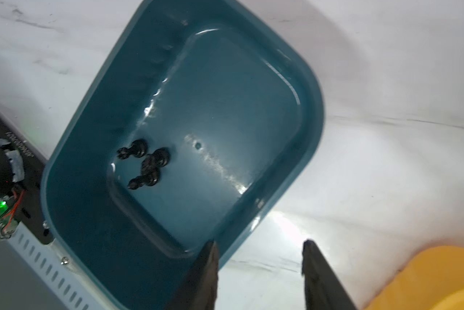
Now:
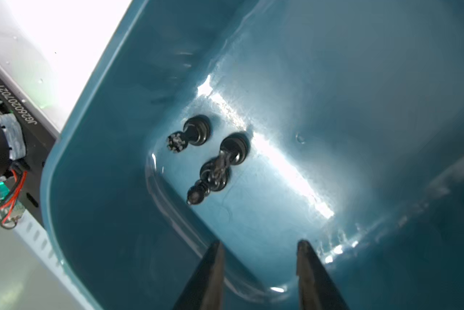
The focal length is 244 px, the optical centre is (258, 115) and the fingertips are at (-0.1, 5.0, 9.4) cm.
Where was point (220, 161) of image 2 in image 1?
[151, 162]
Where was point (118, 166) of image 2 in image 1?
[87, 172]
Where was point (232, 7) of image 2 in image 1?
[151, 78]
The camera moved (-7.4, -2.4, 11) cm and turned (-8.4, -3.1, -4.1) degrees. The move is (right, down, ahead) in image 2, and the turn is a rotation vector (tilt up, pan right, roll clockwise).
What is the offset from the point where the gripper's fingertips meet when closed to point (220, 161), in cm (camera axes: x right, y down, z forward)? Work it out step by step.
Same point in image 1: (151, 162)
Lens distortion: small
Corrected for the turn = (151, 162) rotated by (8.4, 3.1, 4.1) degrees = (166, 118)
Disparity in x = 166 - 220 = -54 px
Pixels from centre = 166 - 258 = -92 px
Depth = (focal length · move right - pixels from centre · move ahead) / disparity = (244 · (-7.4) - (-92) · 11) / (-54) = (-1805.6 - (-1012)) / (-54) = -793.6 / (-54) = 14.7 cm
Right of the camera ≈ -2.3 cm
Down from the camera ≈ 2.6 cm
Offset = (right, down, depth) - fingertips = (-2.3, 2.6, 14.7) - (-0.1, 5.0, 9.4) = (-2.2, -2.4, 5.3) cm
Would the fingertips close on that exact spot? no
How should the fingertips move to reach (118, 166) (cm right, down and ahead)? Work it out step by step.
Same point in image 1: (87, 172)
Lens distortion: small
Corrected for the turn = (87, 172) rotated by (8.4, 3.1, 4.1) degrees = (107, 123)
Disparity in y = 123 - 166 = -43 px
Pixels from centre = 123 - 115 = 8 px
Depth = (focal length · move down - pixels from centre · move ahead) / disparity = (244 · (-2.4) - 8 · 11) / (-43) = (-585.6 - 88) / (-43) = -673.6 / (-43) = 15.7 cm
Right of the camera ≈ -9.0 cm
Down from the camera ≈ 3.1 cm
Offset = (right, down, depth) - fingertips = (-9.0, 3.1, 15.7) - (-0.1, 5.0, 9.4) = (-8.9, -1.9, 6.3) cm
Would the fingertips close on that exact spot? no
